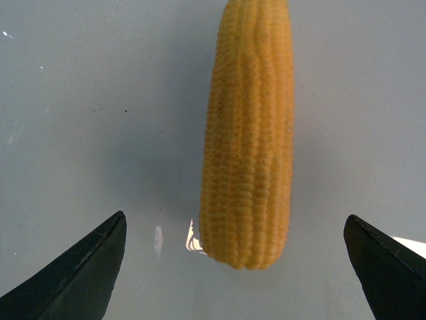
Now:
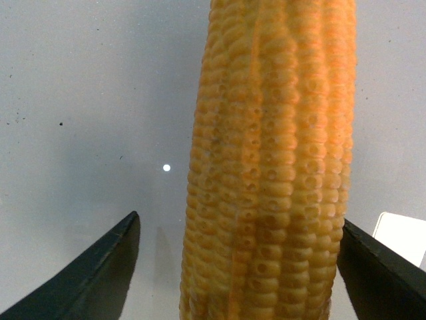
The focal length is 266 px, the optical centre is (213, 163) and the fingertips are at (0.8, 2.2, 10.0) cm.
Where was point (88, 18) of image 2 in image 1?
[140, 27]
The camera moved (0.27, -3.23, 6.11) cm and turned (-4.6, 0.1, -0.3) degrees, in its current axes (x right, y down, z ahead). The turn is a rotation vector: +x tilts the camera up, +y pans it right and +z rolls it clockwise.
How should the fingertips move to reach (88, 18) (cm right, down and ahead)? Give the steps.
In image 1: (140, 27)
Lens distortion: small
Without the rotation = (140, 27) rotated by (4.6, -0.1, 0.3) degrees = (137, -2)
Disparity in x = 137 - 88 = 49 px
Pixels from centre = 137 - 213 = -76 px
Depth = (focal length * move right - pixels from centre * move ahead) / disparity = (266 * 0.27 - (-76) * 6.11) / 49 = (71.82 - (-464.36)) / 49 = 536.18 / 49 = 10.9 cm
Right of the camera = (x - centre x) * depth / focal length = (88 - 213) * 10.9 / 266 = -5.1 cm
Down from the camera = (y - centre y) * depth / focal length = (18 - 163) * 10.9 / 266 = -5.9 cm
Offset = (right, down, depth) - fingertips = (-5.1, -5.9, 10.9) - (0.8, 2.2, 10.0) = (-5.9, -8.1, 0.9) cm
Is that point where the fingertips would close? no
